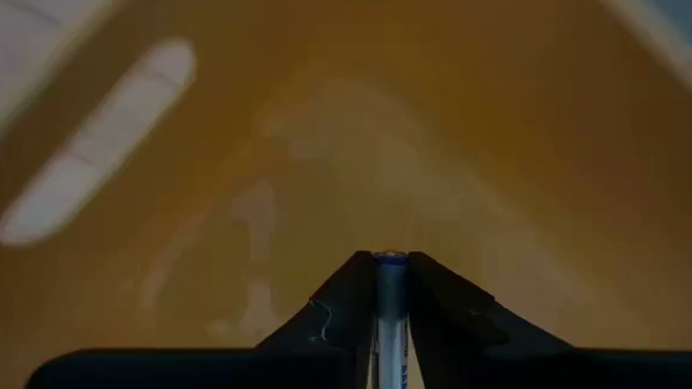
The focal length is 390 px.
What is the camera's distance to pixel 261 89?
0.441ft

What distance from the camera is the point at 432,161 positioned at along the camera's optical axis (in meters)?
0.137

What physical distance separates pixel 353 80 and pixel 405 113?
21 mm

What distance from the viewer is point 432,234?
13.8cm

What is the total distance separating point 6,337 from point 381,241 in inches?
5.19

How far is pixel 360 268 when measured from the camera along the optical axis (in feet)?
0.300

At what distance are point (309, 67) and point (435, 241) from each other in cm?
7.6

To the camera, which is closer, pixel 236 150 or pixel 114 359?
pixel 114 359

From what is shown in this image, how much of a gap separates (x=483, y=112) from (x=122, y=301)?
14.3 centimetres

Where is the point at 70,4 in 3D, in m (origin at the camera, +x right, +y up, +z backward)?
(-0.092, 0.064, -0.130)

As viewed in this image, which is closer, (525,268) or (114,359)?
(114,359)

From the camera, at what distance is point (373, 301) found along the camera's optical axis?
0.094m

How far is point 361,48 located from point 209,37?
0.052m

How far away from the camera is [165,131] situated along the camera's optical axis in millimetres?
133

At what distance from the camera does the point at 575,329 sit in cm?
14.2

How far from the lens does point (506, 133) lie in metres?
0.139

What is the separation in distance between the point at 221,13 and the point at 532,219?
132 millimetres

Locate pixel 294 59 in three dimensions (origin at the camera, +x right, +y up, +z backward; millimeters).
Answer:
(-18, 47, -135)

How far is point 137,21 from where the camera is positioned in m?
0.132

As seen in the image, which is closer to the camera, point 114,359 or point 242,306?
point 114,359

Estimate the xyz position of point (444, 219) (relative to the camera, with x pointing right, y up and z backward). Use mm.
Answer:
(35, -9, -138)
